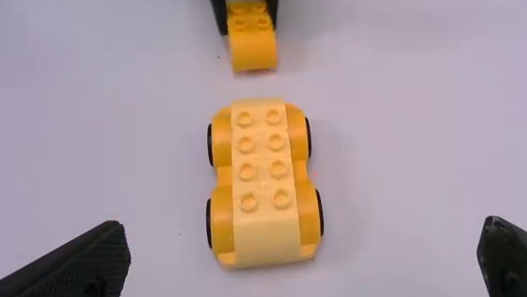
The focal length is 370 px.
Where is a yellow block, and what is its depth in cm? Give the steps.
Pixel: (252, 35)
Endpoints: (248, 1), (255, 70)
Apparent size = sqrt((255 - 248)^2 + (70 - 1)^2) = 69 px
True size ≈ 5.2 cm
Distance = focal length * true size / apparent size = 370 * 5.2 / 69 = 27.9 cm
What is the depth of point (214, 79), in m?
0.271
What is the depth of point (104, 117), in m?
0.247
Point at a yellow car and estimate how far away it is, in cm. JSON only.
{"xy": [264, 216], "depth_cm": 17.7}
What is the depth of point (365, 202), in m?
0.225
